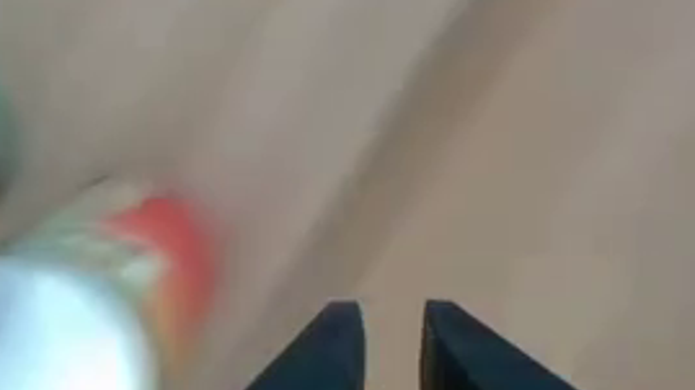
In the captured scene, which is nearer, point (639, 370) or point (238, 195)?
point (238, 195)

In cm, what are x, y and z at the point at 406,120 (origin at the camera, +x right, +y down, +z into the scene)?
(2.3, -3.0, 33.8)

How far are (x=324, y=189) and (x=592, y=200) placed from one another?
0.377 feet

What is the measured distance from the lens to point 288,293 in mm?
359

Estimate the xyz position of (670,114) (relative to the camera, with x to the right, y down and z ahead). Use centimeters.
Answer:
(12.6, -3.1, 33.2)

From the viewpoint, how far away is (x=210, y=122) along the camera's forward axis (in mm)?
297

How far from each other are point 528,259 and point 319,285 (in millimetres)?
88

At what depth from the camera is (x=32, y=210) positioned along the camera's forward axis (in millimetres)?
309

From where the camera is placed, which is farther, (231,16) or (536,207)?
(536,207)

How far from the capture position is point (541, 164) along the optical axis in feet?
1.11

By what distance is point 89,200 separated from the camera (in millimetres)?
273

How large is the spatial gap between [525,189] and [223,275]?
4.99 inches

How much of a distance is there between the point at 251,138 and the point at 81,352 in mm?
109

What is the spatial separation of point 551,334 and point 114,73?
208 millimetres

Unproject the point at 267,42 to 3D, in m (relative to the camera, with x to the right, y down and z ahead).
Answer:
(-0.028, -0.053, 0.289)

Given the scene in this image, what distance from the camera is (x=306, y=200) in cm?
30.3

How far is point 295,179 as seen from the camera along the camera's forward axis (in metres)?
0.30

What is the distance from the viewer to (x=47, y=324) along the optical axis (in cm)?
21.4

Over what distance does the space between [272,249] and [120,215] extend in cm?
6.9

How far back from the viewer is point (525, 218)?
346 mm
